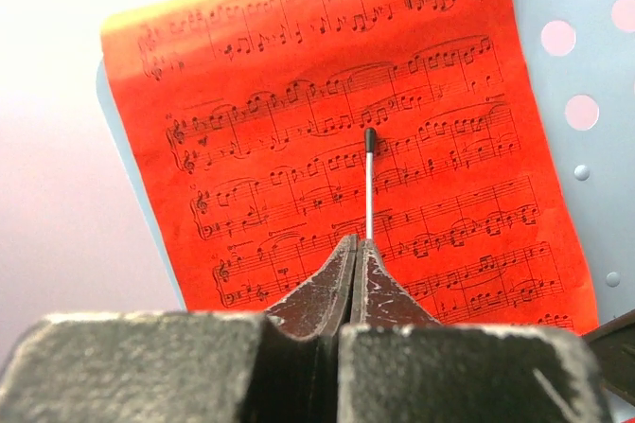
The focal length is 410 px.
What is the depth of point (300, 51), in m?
0.217
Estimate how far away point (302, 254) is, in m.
0.221
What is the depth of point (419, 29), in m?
0.219
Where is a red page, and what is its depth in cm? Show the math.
Position in the image: (295, 58)
Opposite edges: (159, 224), (541, 123)
Span in the image = √((541 − 159)² + (224 − 123)²) = 395 px
Real span ≈ 21.5 cm
Depth = focal length × real span / span in the image = 410 × 21.5 / 395 = 22.3 cm
